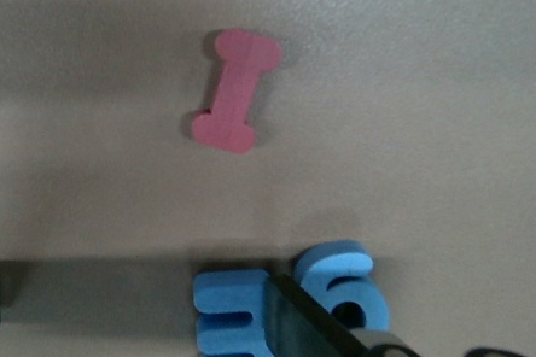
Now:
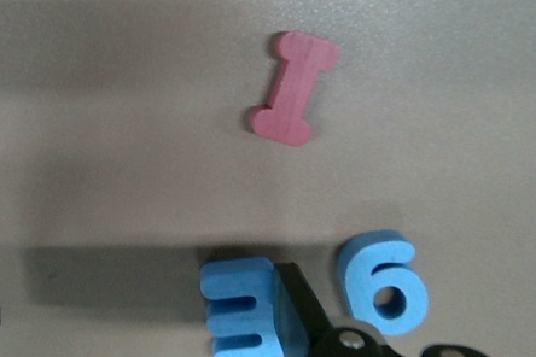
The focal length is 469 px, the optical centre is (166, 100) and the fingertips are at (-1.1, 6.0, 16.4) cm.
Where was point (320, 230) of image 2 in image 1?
[273, 243]
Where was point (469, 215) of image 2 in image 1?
[430, 223]
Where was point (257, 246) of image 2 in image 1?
[214, 260]
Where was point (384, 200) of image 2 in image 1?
[340, 209]
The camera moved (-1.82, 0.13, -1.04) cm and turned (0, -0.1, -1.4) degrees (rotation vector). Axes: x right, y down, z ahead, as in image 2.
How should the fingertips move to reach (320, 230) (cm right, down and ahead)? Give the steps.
Match in image 1: (273, 243)
Lens distortion: small
Without the rotation = (273, 243) rotated by (0, 0.1, 1.4) degrees = (270, 246)
Shift in x = 270 - 320 = -50 px
Pixels from centre = 270 - 166 = 104 px
Depth = (focal length · move right - pixels from centre · move ahead) / shift = (469 · (-1.82) - 104 · (-1.04)) / (-50) = (-853.58 - (-108.16)) / (-50) = -745.42 / (-50) = 14.9 cm
Right of the camera = (x - centre x) · depth / focal length = (320 - 166) · 14.9 / 469 = 4.9 cm
Down from the camera = (y - centre y) · depth / focal length = (230 - 100) · 14.9 / 469 = 4.1 cm
From the fingertips = (right, down, depth) - fingertips = (4.9, 4.1, 14.9) - (-1.1, 6.0, 16.4) = (6.0, -1.9, -1.5) cm
Would closing now pinch that exact spot? no
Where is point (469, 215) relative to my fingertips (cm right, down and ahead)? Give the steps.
Match in image 1: (430, 223)
Lens distortion: small
Without the rotation = (430, 223) rotated by (0, 0.1, 1.4) degrees = (428, 230)
Shift in x = 428 - 469 = -41 px
Pixels from centre = 428 - 166 = 262 px
Depth = (focal length · move right - pixels from centre · move ahead) / shift = (469 · (-1.82) - 262 · (-1.04)) / (-41) = (-853.58 - (-272.48)) / (-41) = -581.1 / (-41) = 14.2 cm
Right of the camera = (x - centre x) · depth / focal length = (469 - 166) · 14.2 / 469 = 9.2 cm
Down from the camera = (y - centre y) · depth / focal length = (215 - 100) · 14.2 / 469 = 3.5 cm
From the fingertips = (right, down, depth) - fingertips = (9.2, 3.5, 14.2) - (-1.1, 6.0, 16.4) = (10.3, -2.5, -2.2) cm
Would closing now pinch that exact spot? no
